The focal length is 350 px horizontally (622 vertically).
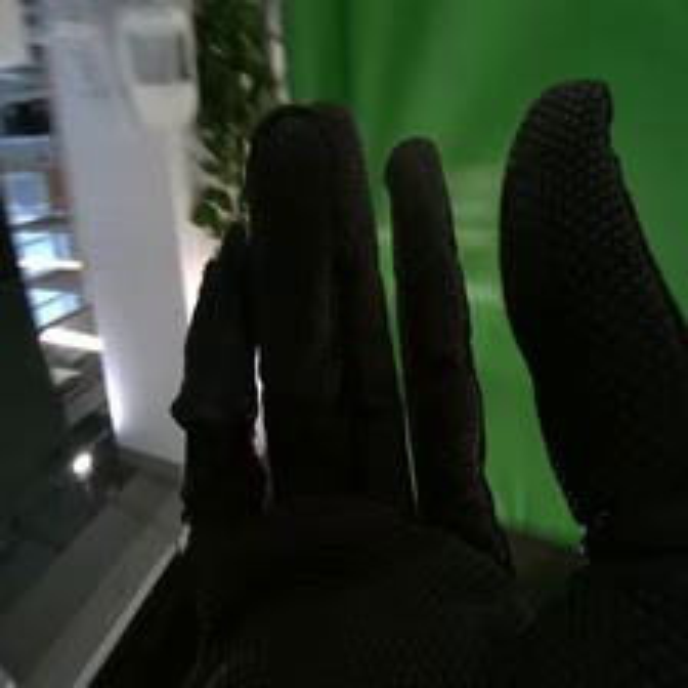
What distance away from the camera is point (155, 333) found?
2.786m

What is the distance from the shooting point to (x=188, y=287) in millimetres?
2655

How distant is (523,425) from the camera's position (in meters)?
1.302

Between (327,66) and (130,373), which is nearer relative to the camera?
(327,66)

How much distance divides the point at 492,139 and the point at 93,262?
9.897 ft

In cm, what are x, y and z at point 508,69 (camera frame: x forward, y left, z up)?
(105.7, -49.4, 47.0)

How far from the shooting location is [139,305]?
276.0 centimetres

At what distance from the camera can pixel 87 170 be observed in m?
2.602

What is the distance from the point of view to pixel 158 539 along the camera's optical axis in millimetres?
2710

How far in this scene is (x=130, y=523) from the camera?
2.822 meters

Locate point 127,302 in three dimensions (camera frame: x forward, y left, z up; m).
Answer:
(2.785, 1.776, 0.178)

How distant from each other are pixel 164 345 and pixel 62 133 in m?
1.133

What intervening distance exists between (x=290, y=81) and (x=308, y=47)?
9.4cm

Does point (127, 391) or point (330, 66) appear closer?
point (330, 66)

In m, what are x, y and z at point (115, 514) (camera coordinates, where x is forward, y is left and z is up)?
(2.905, 1.959, -0.822)

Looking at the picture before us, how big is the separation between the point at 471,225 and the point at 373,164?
37.4cm

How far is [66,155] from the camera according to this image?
2620mm

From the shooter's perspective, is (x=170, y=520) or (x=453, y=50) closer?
(x=453, y=50)

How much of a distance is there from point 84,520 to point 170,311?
128.3cm

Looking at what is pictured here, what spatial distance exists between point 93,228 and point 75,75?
2.117 feet

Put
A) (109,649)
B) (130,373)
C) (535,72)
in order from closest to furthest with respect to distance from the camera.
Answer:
(535,72) < (109,649) < (130,373)

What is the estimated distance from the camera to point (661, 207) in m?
1.016

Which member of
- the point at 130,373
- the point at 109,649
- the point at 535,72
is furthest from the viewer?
the point at 130,373
